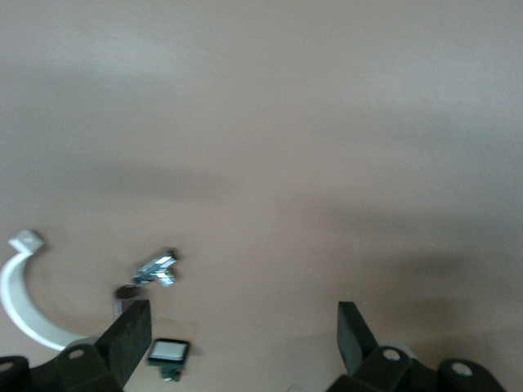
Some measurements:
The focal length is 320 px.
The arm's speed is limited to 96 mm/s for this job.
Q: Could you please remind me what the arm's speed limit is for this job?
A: 96 mm/s
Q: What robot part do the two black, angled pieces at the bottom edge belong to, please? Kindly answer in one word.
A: Gripper
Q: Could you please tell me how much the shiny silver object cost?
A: Can't tell from the photo
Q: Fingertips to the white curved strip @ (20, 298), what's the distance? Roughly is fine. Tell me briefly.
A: 0.41 meters.
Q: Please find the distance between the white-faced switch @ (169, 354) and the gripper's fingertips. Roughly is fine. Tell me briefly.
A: 0.31 meters in a straight line.
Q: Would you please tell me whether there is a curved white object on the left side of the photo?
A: Yes, there is
